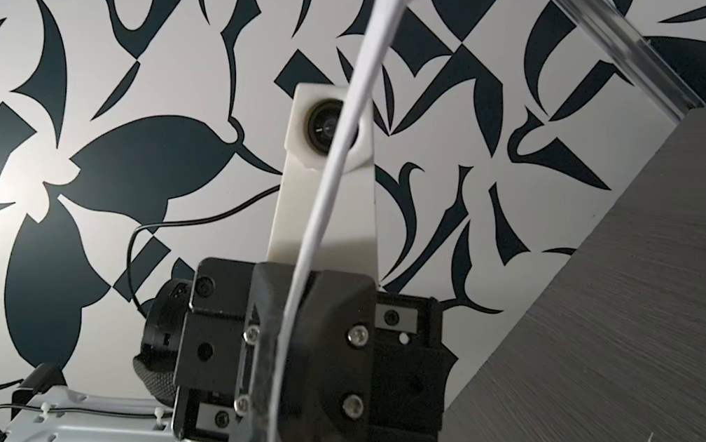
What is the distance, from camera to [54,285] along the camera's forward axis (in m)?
0.64

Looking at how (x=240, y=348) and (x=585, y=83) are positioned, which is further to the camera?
(x=585, y=83)

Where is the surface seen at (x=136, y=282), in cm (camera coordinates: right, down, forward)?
(-31.8, 8.2, 66.0)

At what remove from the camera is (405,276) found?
0.73m

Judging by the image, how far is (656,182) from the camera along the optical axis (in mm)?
648

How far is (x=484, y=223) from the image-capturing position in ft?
2.41

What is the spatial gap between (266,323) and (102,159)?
1.981 ft

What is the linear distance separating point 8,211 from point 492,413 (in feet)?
2.27

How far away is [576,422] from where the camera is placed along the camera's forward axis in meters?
0.51

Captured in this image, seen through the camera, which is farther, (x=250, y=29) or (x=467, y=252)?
(x=467, y=252)

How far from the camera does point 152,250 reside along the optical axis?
0.66 metres

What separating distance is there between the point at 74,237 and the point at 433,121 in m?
0.54

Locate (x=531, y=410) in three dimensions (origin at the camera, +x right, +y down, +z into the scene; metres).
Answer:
(0.194, 0.195, 0.568)

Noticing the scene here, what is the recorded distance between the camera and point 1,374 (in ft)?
2.12

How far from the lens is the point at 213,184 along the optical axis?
65.8cm

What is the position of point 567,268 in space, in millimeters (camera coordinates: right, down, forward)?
(281, 56, 672)

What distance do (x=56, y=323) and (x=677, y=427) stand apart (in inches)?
28.77

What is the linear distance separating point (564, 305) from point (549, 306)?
0.02 meters

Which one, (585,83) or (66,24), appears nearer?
(66,24)

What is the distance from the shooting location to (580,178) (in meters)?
0.74

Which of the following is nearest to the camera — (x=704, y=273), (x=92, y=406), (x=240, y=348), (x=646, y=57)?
(x=240, y=348)

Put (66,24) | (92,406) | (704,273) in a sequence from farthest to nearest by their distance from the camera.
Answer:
1. (66,24)
2. (704,273)
3. (92,406)

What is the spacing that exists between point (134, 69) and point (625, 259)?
669mm
